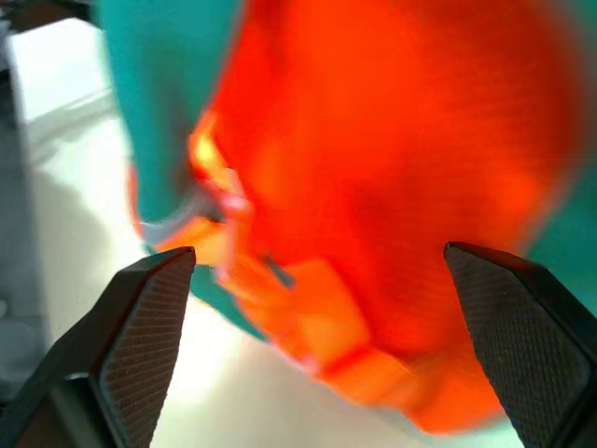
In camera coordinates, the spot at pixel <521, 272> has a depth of 7.4 cm.
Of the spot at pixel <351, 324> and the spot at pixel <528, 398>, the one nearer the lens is the spot at pixel <528, 398>.
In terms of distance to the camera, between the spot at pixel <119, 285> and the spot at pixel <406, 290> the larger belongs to the spot at pixel <406, 290>.
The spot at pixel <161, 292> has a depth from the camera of 7.9 cm.
